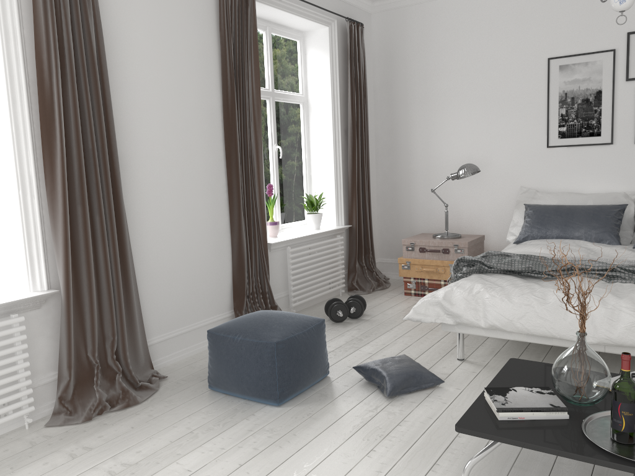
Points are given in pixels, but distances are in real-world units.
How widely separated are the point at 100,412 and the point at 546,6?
489 centimetres

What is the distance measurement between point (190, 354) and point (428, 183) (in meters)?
3.17

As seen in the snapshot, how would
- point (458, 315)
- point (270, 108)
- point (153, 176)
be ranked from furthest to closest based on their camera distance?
point (270, 108) > point (153, 176) > point (458, 315)

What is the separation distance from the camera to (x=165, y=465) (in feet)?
7.94

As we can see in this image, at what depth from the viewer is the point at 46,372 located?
2995mm

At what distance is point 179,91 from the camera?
12.2ft

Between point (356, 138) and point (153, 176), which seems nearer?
point (153, 176)

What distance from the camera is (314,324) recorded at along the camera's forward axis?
3224mm

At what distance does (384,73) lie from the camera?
234 inches

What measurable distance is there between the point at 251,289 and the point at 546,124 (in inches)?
123

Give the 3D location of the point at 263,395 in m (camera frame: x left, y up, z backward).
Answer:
(0.29, -0.85, -2.96)

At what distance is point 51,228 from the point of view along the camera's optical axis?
115 inches

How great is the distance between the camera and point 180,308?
3786 mm

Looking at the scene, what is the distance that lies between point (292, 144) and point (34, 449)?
3.57 meters

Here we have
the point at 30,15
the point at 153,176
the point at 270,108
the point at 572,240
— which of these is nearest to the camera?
the point at 30,15

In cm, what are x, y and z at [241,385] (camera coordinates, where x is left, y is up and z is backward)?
(42, -81, -301)

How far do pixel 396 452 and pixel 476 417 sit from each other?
53cm

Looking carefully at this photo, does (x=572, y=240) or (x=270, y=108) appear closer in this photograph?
(x=572, y=240)

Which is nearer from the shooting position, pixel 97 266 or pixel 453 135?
pixel 97 266

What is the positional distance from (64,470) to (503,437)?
73.1 inches

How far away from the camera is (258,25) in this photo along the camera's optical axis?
489 cm

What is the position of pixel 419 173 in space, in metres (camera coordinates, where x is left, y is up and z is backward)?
(-1.09, 0.68, -5.86)

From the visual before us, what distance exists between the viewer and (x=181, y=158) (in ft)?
12.3
